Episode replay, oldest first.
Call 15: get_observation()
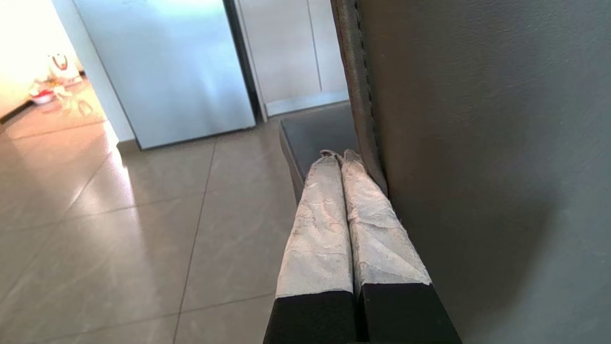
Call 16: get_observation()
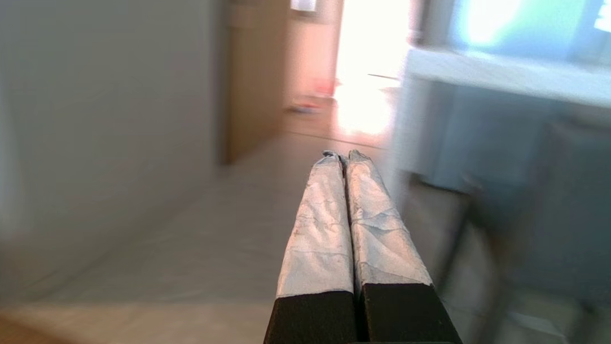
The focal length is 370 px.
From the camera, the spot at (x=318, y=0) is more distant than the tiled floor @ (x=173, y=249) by 2.7 m.
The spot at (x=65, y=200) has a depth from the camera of 1.2 m.
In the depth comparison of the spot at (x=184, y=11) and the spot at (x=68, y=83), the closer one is the spot at (x=68, y=83).
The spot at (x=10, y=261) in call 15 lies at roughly 1.3 m from the camera.
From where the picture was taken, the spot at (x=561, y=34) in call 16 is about 1.9 m away.
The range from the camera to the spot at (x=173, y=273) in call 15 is 1.2 m.
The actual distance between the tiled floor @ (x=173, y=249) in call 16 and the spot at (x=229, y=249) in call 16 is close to 0.2 m.
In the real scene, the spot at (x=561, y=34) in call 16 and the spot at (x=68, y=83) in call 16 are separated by 2.2 m, point to point.
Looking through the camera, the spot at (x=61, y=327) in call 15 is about 1.0 m away.
